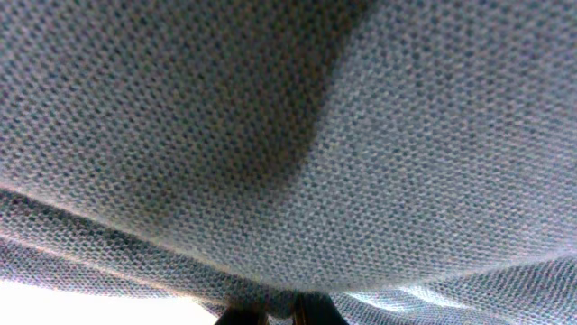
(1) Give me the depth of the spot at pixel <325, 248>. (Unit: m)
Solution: 0.065
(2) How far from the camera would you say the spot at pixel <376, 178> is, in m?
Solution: 0.060
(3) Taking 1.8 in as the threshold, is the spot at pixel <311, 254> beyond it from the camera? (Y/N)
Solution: Y.
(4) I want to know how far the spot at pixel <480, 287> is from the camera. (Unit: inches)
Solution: 3.2
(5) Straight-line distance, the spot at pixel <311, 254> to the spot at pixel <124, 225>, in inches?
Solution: 1.6
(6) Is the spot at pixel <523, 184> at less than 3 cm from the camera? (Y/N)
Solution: N.
